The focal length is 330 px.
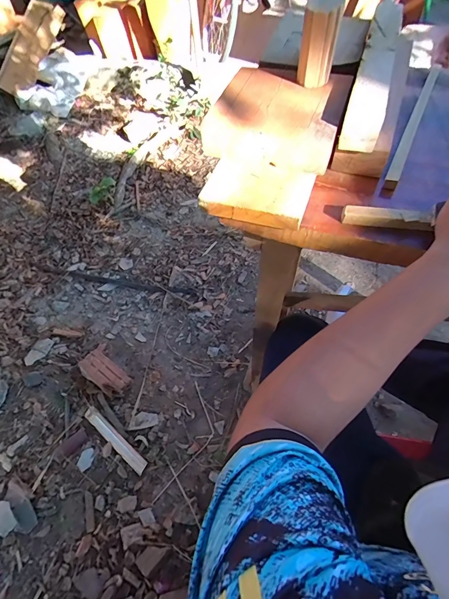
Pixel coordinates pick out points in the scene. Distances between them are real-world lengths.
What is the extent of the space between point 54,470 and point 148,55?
2.548m

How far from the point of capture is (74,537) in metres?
0.947

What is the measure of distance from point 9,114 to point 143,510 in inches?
101.78

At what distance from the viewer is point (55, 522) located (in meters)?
0.970

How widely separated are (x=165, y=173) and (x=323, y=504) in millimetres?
1933

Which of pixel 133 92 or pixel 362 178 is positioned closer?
pixel 362 178

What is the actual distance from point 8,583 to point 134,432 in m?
0.480

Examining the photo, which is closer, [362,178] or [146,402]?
[362,178]

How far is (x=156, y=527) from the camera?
3.113 feet

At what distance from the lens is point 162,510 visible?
3.196 feet

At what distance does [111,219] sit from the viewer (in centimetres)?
168.4

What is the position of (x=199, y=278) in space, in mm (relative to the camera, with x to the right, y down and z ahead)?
(-107, -89, 1428)

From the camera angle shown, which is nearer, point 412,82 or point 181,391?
point 412,82

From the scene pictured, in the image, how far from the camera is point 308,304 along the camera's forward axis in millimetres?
623

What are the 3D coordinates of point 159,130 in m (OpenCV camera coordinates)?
(-0.415, -1.068, 2.111)

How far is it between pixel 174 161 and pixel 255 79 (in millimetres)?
1684

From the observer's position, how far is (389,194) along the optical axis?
14.82 inches

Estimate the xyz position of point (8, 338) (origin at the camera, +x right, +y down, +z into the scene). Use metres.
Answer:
(-0.845, 0.151, 1.305)

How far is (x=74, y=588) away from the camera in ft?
2.884

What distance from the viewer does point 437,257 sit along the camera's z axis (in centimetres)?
29.5

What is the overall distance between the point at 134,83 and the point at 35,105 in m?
0.694

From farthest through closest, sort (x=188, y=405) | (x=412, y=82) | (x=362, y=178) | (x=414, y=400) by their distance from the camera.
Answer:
1. (x=188, y=405)
2. (x=414, y=400)
3. (x=412, y=82)
4. (x=362, y=178)

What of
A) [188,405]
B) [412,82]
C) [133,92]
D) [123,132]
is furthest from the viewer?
[133,92]
